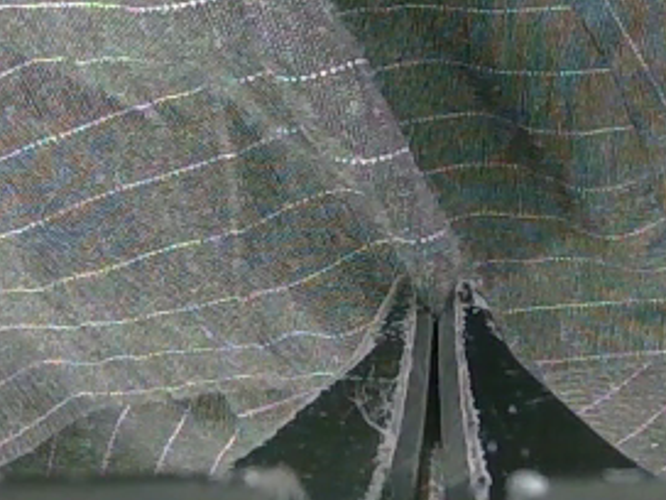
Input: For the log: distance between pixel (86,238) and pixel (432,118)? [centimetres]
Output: 6.9 cm
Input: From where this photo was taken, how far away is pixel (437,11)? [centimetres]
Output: 17.0 cm
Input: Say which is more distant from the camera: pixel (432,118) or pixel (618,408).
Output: pixel (618,408)
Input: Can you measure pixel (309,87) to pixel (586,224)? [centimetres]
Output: 7.0 cm
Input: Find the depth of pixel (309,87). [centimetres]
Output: 15.0 cm
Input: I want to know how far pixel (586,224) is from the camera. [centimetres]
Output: 18.8 cm
